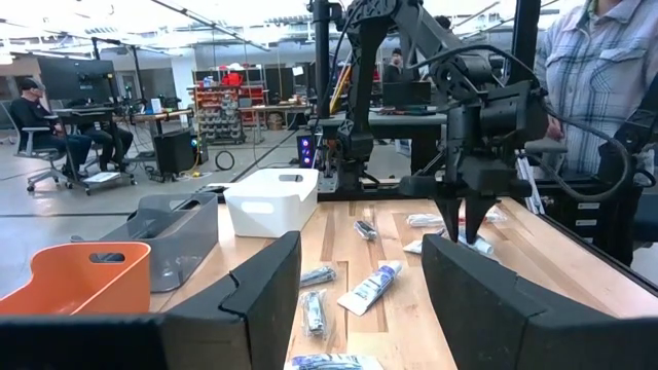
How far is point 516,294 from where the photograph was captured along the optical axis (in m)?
0.066

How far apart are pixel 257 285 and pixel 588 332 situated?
0.056m

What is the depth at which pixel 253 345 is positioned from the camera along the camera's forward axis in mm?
62

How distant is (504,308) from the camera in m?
0.064

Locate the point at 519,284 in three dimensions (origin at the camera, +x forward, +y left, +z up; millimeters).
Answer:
(71, -40, -20)

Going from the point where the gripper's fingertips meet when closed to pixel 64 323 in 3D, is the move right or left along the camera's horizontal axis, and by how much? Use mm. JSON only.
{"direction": "left", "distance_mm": 39}

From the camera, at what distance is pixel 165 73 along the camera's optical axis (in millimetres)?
4114

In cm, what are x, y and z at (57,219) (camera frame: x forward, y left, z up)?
(243.6, 203.4, -22.9)

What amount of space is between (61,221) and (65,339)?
3090 mm

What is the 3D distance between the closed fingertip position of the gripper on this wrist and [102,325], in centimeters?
8.2

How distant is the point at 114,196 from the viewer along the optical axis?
2.814m

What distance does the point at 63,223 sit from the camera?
2.380 m

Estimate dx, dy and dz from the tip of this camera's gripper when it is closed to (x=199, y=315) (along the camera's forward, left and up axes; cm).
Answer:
(-5.2, 3.3, -0.3)

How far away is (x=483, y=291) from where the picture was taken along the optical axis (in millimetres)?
71

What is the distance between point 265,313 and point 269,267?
1.2 cm

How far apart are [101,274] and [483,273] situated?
0.447 m

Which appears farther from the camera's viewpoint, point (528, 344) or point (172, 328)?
point (528, 344)

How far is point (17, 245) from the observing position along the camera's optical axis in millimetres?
2116

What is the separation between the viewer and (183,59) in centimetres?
409.7

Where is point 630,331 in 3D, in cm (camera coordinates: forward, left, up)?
(4.0, -3.6, -1.7)

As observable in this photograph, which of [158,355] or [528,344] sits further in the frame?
[528,344]
